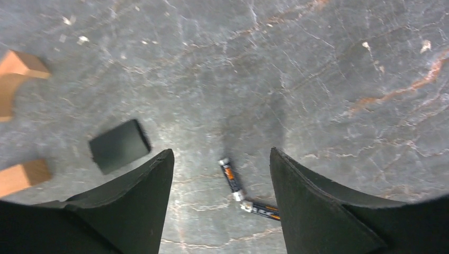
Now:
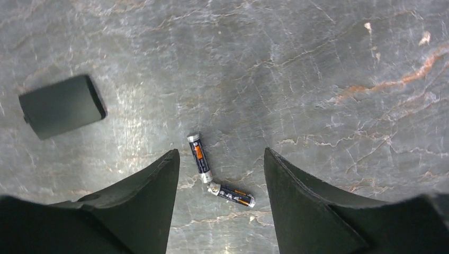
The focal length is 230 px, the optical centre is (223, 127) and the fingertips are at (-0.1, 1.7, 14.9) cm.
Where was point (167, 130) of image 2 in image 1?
[201, 157]
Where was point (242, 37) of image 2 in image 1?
[255, 72]
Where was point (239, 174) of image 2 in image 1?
[269, 191]
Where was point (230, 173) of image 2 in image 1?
[260, 191]
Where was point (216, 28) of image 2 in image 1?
[233, 68]
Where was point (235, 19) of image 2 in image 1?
[247, 58]
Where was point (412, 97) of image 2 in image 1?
[427, 101]
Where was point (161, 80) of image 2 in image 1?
[193, 115]
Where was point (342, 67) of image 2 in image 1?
[349, 83]
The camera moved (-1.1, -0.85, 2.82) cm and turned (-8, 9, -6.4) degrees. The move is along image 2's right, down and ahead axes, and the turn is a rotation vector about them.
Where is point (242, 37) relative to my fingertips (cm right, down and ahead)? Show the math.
Same point in image 1: (255, 72)
Lens distortion: small
With the camera's turn undone = (255, 72) rotated by (8, -9, 6.4) degrees = (227, 40)
Parallax in x = 227 - 242 = -15 px
Pixels from centre = 227 - 223 = 4 px
Depth = (focal length * move right - pixels from centre * move ahead) / parallax = (230 * (-1.1) - 4 * 2.82) / (-15) = (-253 - 11.28) / (-15) = -264.28 / (-15) = 17.6 cm
Right of the camera = (x - centre x) * depth / focal length = (242 - 223) * 17.6 / 230 = 1.5 cm
Down from the camera = (y - centre y) * depth / focal length = (37 - 127) * 17.6 / 230 = -6.9 cm
Offset = (right, down, depth) - fingertips = (1.5, -6.9, 17.6) - (-0.1, 1.7, 14.9) = (1.6, -8.6, 2.7) cm
Would closing now pinch that exact spot? no
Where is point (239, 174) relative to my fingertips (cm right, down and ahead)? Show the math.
Same point in image 1: (269, 191)
Lens distortion: small
With the camera's turn undone = (269, 191) rotated by (8, -9, 6.4) degrees = (226, 159)
Parallax in y = 159 - 174 = -15 px
Pixels from centre = 159 - 127 = 32 px
Depth = (focal length * move down - pixels from centre * move ahead) / parallax = (230 * (-0.85) - 32 * 2.82) / (-15) = (-195.5 - 90.24) / (-15) = -285.74 / (-15) = 19.0 cm
Right of the camera = (x - centre x) * depth / focal length = (239 - 223) * 19.0 / 230 = 1.3 cm
Down from the camera = (y - centre y) * depth / focal length = (174 - 127) * 19.0 / 230 = 3.9 cm
Offset = (right, down, depth) - fingertips = (1.3, 3.9, 19.0) - (-0.1, 1.7, 14.9) = (1.4, 2.2, 4.1) cm
Would closing now pinch that exact spot? no
